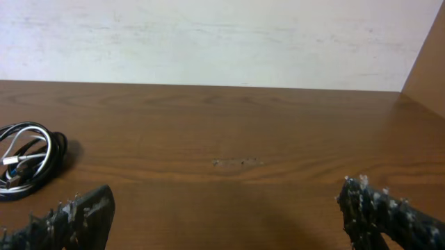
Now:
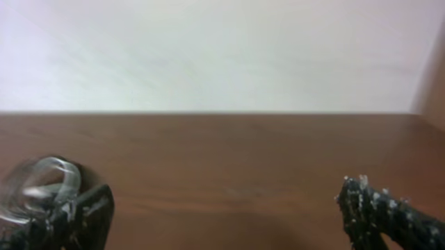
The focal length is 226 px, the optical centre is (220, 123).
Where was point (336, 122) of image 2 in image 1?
[326, 98]
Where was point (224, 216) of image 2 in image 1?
[210, 186]
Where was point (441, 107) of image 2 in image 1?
[430, 86]
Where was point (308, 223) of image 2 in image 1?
[294, 194]
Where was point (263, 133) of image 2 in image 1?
[253, 107]
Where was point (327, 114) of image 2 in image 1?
[319, 90]
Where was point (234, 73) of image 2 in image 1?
[226, 43]
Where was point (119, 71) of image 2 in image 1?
[102, 36]
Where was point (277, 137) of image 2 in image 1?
[267, 111]
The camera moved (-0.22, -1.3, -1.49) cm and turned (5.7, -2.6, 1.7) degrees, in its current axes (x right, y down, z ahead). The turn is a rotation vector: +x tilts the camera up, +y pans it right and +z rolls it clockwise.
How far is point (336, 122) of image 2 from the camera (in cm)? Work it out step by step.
Same point in image 1: (326, 98)
Lens distortion: small
Corrected for the turn = (326, 98) rotated by (-5.7, 2.6, -1.7) degrees = (338, 117)
Shift in y = 117 − 122 = -5 px, too small to triangulate
Depth ≈ 59.3 cm
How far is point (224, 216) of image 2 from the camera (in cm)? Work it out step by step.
Same point in image 1: (210, 186)
Lens distortion: small
Corrected for the turn = (210, 186) rotated by (-5.7, 2.6, -1.7) degrees = (222, 211)
Shift in y = 211 − 216 = -5 px, too small to triangulate
Depth ≈ 32.2 cm
